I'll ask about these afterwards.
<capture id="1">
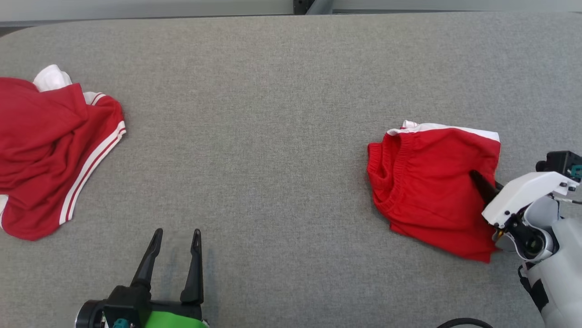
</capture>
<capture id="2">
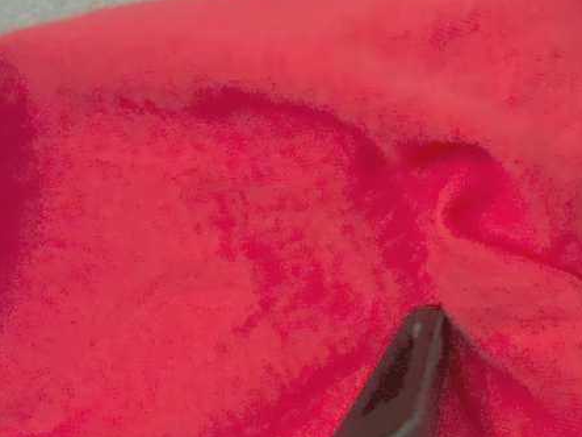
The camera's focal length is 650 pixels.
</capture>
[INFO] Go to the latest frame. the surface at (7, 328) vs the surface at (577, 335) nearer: surface at (577, 335)
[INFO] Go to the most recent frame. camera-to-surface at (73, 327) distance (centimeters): 16
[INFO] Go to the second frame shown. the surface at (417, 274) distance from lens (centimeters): 11
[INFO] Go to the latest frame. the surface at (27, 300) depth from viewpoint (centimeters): 17
